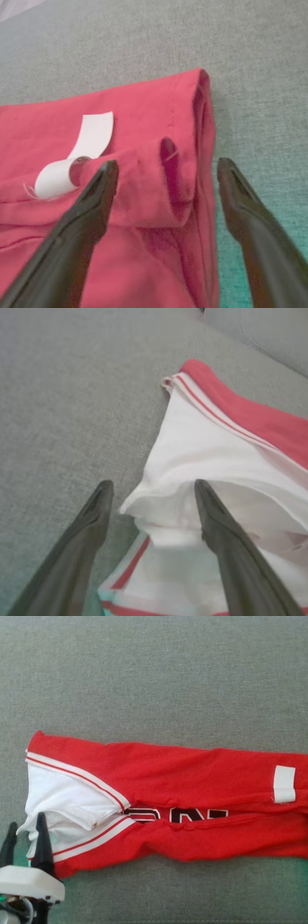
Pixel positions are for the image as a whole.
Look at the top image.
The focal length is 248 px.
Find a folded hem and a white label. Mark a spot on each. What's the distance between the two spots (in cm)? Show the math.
Folded hem: pixel (189, 147), depth ~ 11.4 cm
White label: pixel (82, 147), depth ~ 14.4 cm
Difference across the image ~ 5.9 cm
Depth difference = 14.4 - 11.4 = 3.0 cm
Distance = sqrt(difference across the image**2 + depth difference**2) = sqrt(5.9**2 + 3.0**2) = 6.6 cm
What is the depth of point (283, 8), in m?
0.159
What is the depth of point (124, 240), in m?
0.116
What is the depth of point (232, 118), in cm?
13.4
